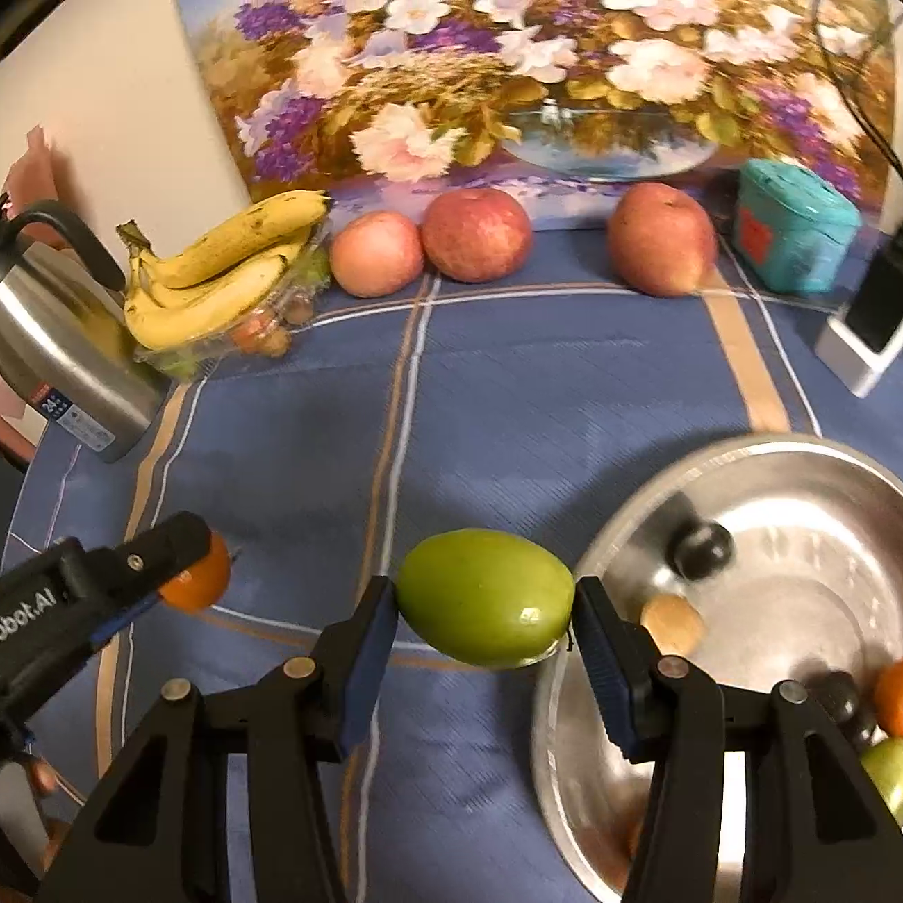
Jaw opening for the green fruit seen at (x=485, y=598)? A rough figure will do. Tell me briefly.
Somewhere near 48 mm.
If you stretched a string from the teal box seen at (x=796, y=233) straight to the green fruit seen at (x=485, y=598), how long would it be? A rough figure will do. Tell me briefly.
Just about 294 mm.
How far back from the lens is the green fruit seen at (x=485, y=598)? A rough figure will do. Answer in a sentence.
I'd estimate 99 mm.
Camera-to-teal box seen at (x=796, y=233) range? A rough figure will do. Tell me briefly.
188 mm.
